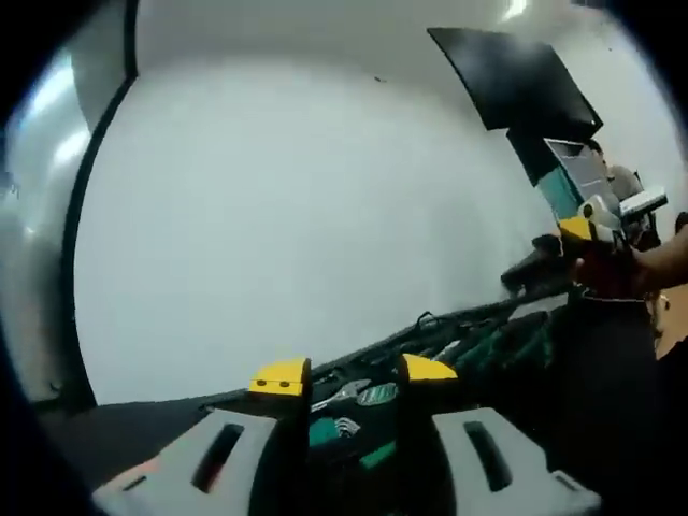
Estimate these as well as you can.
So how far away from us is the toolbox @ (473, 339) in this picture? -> Approximately 29.3 centimetres.
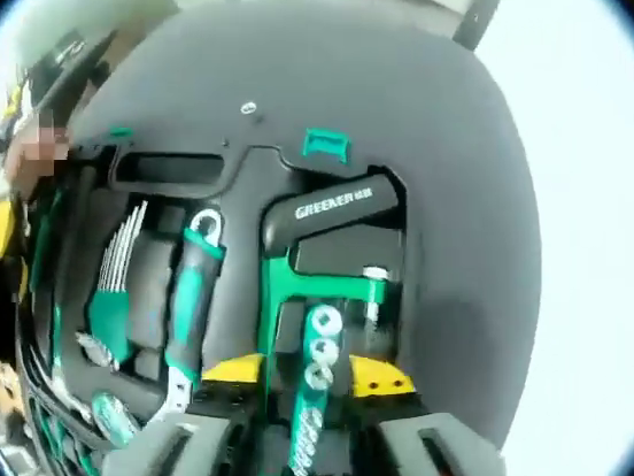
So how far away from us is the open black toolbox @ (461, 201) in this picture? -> Approximately 19.5 centimetres.
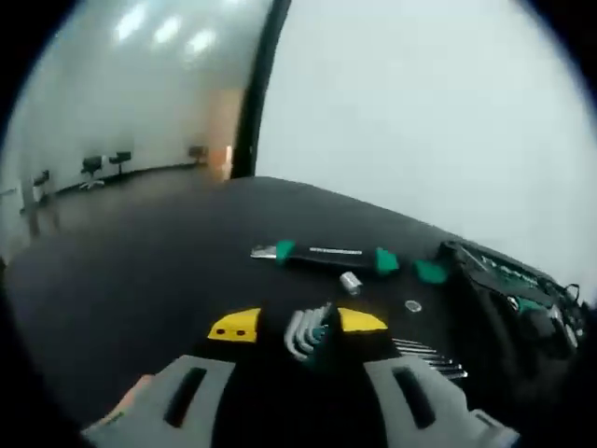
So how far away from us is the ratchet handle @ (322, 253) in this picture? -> Approximately 18.4 centimetres.
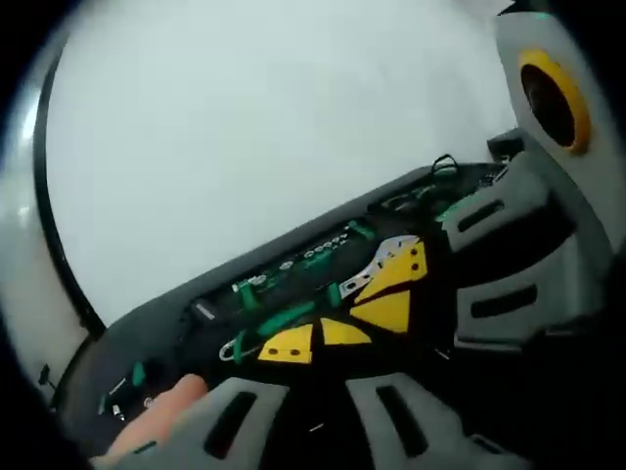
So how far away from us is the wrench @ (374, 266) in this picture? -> Approximately 17.1 centimetres.
